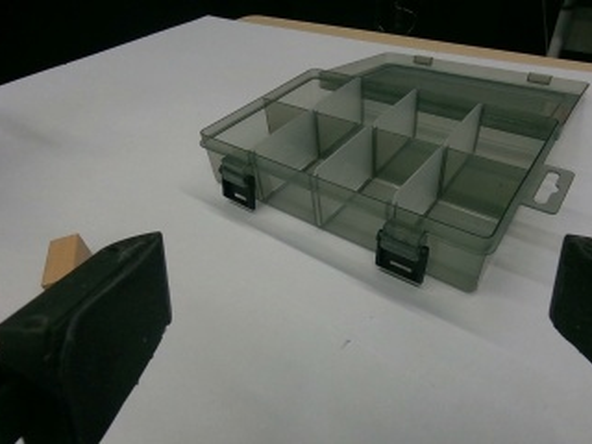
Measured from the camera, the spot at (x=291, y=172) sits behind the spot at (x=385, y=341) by 4.3cm.
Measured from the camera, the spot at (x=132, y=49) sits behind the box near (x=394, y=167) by 30.2cm.
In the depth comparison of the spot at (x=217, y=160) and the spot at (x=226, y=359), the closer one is the spot at (x=226, y=359).
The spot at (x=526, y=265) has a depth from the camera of 21.1cm.
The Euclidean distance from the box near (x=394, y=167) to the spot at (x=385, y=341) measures 12.2cm.
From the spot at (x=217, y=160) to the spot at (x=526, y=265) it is 20.1cm.
